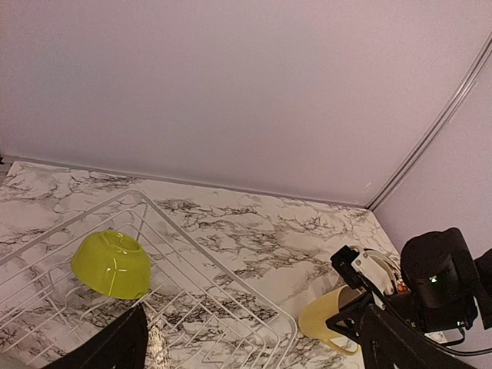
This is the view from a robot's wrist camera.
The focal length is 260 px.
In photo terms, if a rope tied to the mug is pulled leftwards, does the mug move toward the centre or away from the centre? Toward the centre.
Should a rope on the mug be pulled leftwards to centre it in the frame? Yes.
